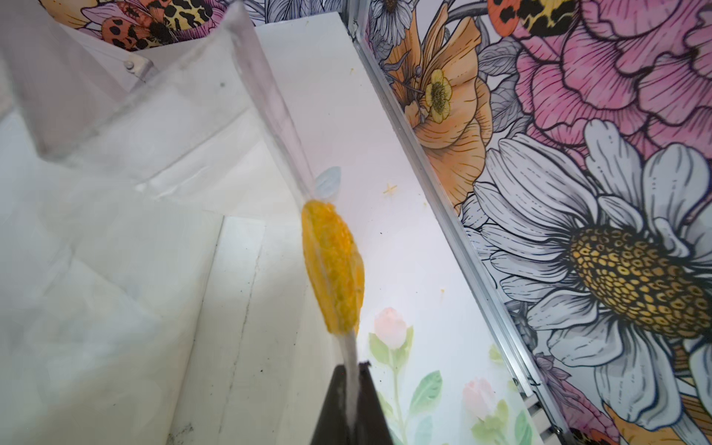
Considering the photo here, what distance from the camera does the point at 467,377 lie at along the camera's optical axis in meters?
0.317

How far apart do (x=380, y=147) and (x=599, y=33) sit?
0.246 m

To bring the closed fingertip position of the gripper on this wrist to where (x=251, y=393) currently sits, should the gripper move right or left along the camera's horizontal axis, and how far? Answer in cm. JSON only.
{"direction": "left", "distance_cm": 11.0}

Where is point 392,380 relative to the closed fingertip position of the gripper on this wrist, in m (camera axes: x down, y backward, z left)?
(0.118, -0.210, -0.051)

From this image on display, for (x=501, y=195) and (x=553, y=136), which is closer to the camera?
(x=553, y=136)

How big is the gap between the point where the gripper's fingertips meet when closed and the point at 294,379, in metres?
0.231

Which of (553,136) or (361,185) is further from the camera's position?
(361,185)

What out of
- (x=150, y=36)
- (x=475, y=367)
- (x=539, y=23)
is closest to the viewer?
(x=539, y=23)

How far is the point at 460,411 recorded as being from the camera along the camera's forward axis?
1.006 ft

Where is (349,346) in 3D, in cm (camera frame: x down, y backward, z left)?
(3.7, -8.7, 0.0)

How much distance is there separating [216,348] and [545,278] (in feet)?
1.341

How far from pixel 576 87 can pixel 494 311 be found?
289 mm

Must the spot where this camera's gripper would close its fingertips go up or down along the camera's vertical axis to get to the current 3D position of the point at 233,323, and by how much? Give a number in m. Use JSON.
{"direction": "down", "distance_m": 0.049}

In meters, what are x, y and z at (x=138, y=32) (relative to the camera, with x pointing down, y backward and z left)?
(-0.281, -0.376, 0.318)

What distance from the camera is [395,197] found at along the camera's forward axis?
1.210 ft

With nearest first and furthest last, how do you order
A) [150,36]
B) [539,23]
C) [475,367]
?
[539,23] → [475,367] → [150,36]

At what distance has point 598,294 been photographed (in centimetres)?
26.5

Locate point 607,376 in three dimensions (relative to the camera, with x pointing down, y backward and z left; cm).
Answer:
(15.5, -28.7, -29.8)

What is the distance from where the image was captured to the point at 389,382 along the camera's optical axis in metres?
0.303

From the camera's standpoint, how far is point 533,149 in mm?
275

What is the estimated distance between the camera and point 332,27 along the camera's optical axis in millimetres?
451

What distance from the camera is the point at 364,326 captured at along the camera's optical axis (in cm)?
31.7

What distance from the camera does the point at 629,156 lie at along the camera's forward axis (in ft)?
0.674

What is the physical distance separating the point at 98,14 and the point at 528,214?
61.8 centimetres

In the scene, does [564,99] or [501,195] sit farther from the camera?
[501,195]

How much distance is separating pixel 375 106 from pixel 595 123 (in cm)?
28.2

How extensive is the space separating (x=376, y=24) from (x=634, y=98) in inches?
16.49
